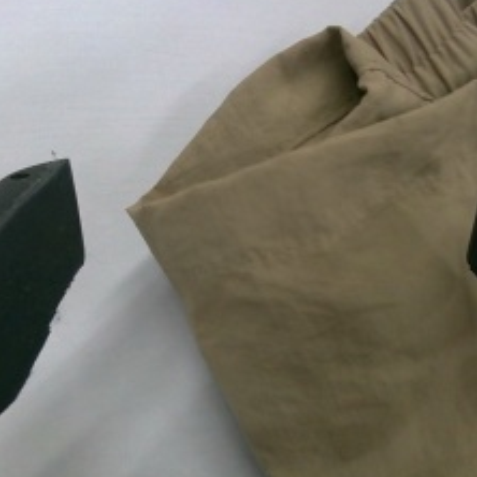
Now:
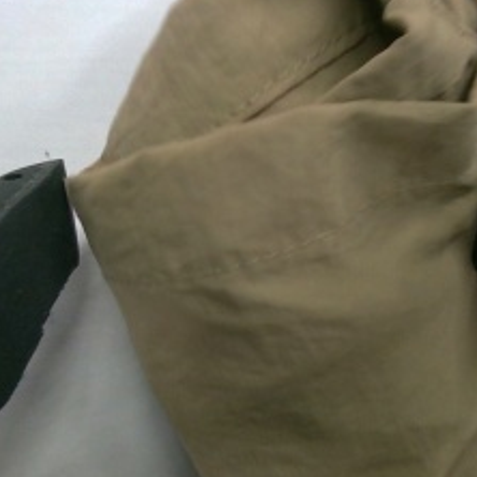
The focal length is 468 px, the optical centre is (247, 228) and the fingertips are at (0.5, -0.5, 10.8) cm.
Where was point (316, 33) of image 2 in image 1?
[325, 103]
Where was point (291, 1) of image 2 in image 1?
[308, 84]
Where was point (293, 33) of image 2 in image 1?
[309, 104]
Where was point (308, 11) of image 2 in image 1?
[319, 90]
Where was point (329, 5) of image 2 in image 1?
[334, 85]
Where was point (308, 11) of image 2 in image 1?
[319, 90]
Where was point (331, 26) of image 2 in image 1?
[336, 98]
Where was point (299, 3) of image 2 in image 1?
[314, 85]
